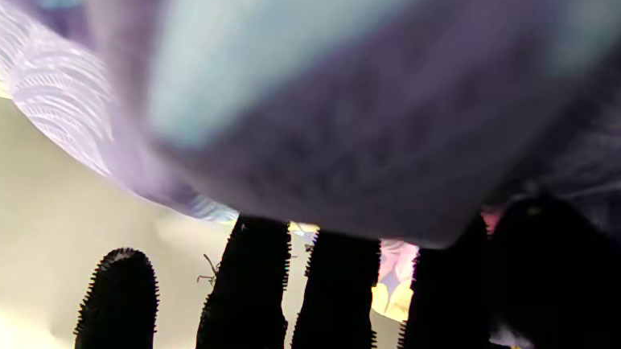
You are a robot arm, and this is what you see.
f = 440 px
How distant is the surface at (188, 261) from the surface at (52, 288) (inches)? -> It comes to 9.2 inches.
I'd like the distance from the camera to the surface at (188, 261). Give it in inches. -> Approximately 29.2 inches.
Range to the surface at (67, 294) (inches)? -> It's about 22.0 inches away.
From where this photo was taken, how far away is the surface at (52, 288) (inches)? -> Looks like 21.4 inches.
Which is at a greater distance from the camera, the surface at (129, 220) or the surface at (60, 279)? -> the surface at (129, 220)
